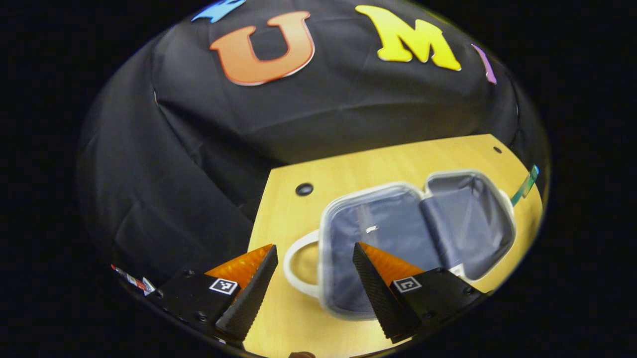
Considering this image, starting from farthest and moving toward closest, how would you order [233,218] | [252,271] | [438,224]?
1. [233,218]
2. [438,224]
3. [252,271]

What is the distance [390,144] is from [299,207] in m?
0.352

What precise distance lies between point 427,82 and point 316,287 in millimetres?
606

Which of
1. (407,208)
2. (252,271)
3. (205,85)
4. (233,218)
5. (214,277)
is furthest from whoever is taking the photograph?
(233,218)

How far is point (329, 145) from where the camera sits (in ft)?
1.503

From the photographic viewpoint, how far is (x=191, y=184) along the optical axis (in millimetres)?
405

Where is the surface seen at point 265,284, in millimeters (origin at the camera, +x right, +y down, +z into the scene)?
(-40, 88, 90)

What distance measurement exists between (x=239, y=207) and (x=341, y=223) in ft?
1.628

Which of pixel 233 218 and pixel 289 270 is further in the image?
pixel 233 218

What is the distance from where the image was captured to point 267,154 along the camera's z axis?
18.76 inches

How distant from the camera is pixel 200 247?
0.420 m

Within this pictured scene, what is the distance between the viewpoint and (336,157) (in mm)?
482

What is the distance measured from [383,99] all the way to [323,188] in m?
0.320

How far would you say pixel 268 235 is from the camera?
30.6 centimetres

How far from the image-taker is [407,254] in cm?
18.1

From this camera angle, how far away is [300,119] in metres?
0.398

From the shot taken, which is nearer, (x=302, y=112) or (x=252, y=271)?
(x=252, y=271)

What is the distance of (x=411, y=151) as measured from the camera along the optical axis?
1.386 ft

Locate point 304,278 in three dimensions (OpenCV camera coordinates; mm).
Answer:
(-21, 183, 213)

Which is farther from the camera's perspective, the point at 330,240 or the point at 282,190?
the point at 282,190

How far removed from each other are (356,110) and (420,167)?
248 mm

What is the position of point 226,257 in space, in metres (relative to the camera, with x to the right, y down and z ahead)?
(-0.386, 0.368, 0.509)

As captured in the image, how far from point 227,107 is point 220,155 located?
0.194 metres
